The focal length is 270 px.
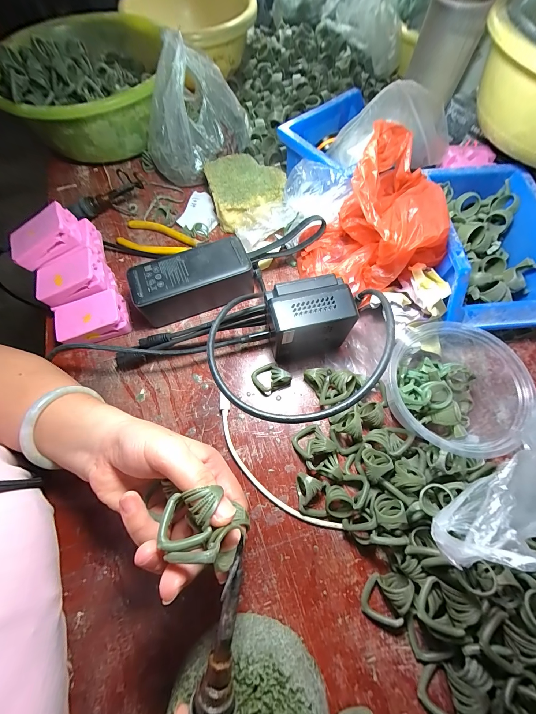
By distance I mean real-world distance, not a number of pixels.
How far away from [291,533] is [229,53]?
751 mm

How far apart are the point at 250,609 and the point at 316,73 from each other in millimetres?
723

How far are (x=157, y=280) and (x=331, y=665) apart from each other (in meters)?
0.36

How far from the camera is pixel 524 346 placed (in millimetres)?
302

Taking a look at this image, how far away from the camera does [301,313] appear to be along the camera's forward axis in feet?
0.78

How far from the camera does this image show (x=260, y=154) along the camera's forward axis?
0.41 meters

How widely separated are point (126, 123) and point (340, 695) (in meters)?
0.64

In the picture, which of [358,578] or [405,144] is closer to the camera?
[358,578]

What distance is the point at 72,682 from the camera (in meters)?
0.20

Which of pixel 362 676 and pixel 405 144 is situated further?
pixel 405 144

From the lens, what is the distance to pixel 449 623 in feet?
0.63

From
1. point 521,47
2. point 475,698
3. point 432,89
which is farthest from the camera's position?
point 432,89

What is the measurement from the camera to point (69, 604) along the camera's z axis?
221 millimetres

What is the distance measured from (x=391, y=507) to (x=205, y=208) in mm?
420

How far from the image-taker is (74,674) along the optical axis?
20.4cm

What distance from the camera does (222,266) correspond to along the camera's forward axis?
0.29 meters

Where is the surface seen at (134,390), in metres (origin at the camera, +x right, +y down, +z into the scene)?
(-0.143, 0.036, 0.290)

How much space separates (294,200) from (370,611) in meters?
0.42

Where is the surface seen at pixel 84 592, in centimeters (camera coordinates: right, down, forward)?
(-15.3, 19.6, 22.5)

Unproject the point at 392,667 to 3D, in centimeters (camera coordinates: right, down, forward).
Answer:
(9.4, 23.4, 20.3)

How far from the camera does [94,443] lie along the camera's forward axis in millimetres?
206

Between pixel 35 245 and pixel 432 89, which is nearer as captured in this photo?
pixel 35 245

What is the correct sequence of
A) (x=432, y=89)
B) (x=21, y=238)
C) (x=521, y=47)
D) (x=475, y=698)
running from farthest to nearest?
(x=432, y=89) → (x=21, y=238) → (x=521, y=47) → (x=475, y=698)
